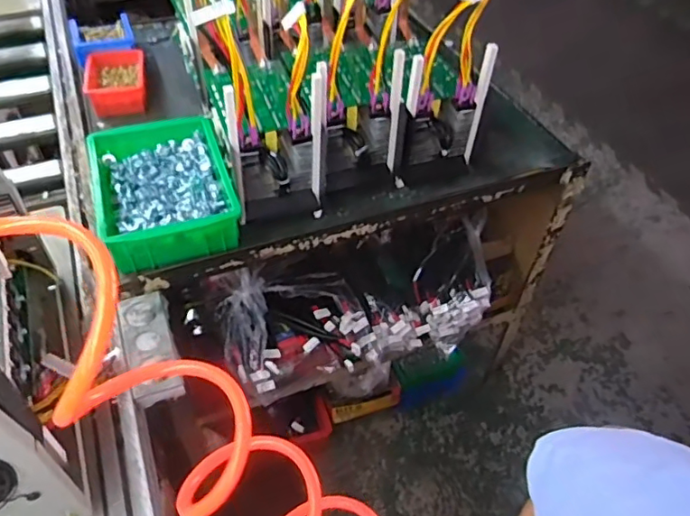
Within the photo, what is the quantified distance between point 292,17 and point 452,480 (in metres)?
1.104

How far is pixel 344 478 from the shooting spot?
1.300 metres

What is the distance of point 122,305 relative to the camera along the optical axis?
70.4 centimetres

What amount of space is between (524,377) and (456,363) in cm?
21.9

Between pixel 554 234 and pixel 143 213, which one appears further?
pixel 554 234

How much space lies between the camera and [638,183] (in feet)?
7.565

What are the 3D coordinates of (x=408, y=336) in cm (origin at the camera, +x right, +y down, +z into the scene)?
(12.3, 15.2, 104.5)

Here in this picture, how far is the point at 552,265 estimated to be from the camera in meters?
1.820

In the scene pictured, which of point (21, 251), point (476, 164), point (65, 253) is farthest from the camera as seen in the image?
point (476, 164)

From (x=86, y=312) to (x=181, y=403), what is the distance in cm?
35.7

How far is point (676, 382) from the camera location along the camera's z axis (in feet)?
5.237

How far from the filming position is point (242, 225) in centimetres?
78.1

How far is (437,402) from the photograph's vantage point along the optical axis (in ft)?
4.766

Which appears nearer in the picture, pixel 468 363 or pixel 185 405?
pixel 185 405

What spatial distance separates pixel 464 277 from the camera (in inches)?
41.52

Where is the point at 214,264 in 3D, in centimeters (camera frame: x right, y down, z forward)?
(-18.3, 1.0, 76.1)

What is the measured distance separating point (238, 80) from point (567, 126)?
7.630 ft

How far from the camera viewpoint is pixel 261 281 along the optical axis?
101.5 centimetres

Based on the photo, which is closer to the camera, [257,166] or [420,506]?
[257,166]

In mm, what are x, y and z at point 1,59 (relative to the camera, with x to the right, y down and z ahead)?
(-758, -437, 1195)

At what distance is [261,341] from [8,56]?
0.875 meters

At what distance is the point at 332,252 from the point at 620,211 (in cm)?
162.5

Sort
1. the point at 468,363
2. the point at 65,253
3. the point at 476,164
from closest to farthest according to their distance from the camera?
the point at 65,253
the point at 476,164
the point at 468,363
